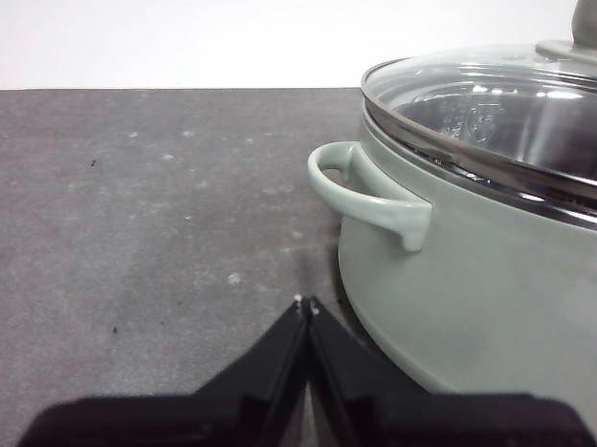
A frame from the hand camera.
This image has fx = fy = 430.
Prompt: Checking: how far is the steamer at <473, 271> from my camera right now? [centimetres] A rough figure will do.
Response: It's about 18 centimetres away.

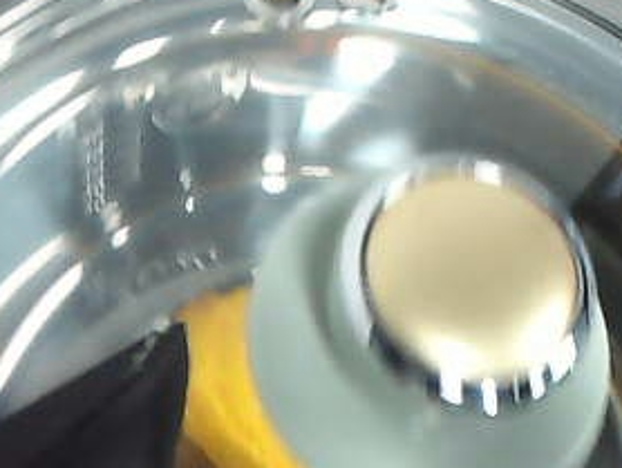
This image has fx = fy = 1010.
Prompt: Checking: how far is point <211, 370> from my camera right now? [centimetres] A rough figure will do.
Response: It's about 27 centimetres away.

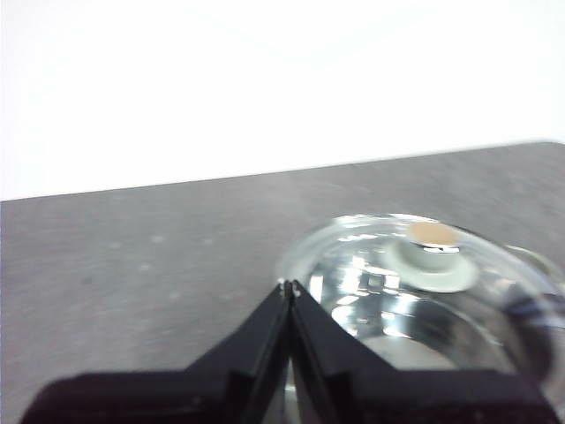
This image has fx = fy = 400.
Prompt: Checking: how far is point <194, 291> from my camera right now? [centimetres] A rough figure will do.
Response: It's about 53 centimetres away.

